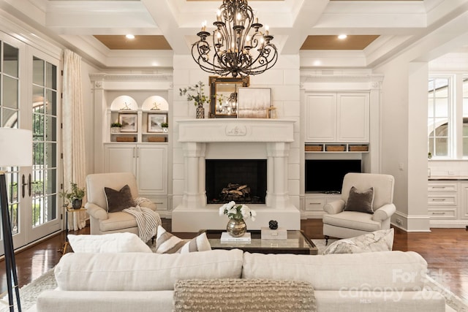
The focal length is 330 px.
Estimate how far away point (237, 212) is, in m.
3.318
